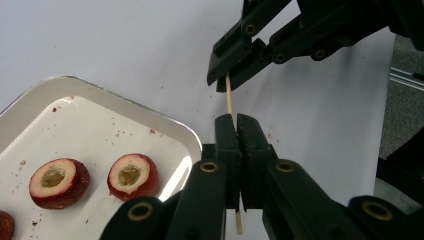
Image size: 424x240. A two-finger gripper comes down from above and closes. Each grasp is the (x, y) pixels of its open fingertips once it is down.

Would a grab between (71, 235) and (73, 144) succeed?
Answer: Yes

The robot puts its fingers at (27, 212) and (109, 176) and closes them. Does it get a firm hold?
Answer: Yes

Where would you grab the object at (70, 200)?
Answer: [[40, 229], [92, 150]]

